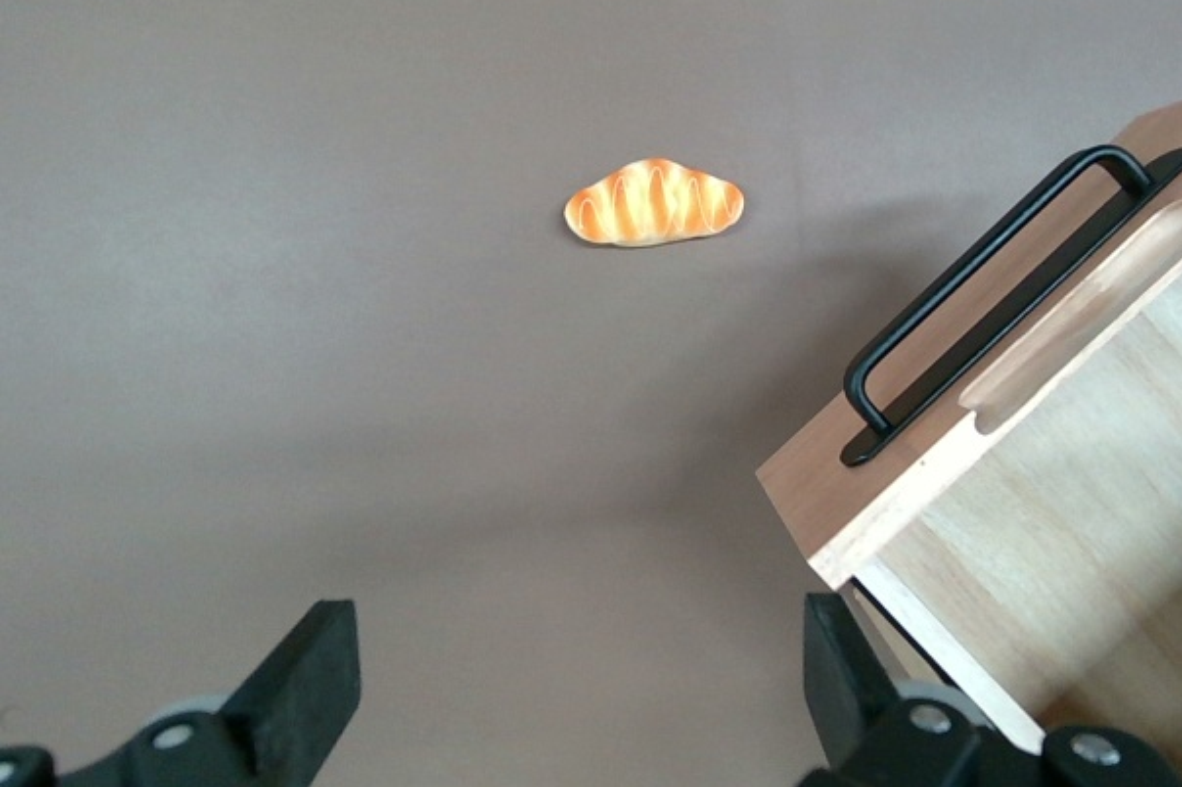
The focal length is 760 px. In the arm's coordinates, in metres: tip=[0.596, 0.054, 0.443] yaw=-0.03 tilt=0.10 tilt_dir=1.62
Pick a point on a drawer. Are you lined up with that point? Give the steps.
Drawer: at (1094, 496)
Where the gripper would land: (618, 358)
Gap right in the picture: about 0.256 m
Gap up in the picture: about -0.053 m
Picture right, in the arm's axes = (cos(yaw), sin(yaw)) = (cos(-0.03), sin(-0.03)) = (1.000, -0.030)
Picture up, in the arm's axes = (-sin(yaw), cos(yaw)) = (0.030, 1.000)
Move = gap right * picture right + gap up * picture up = 0.256 * (1.000, -0.030) + (-0.053) * (0.030, 1.000) = (0.254, -0.061) m
Target = tip + move = (0.596, 0.054) + (0.254, -0.061) = (0.850, -0.007) m
Length of the move = sqrt(0.254^2 + (-0.061)^2) = 0.261 m
Lined up (within 0.02 m)? 0.261 >= 0.02, so no
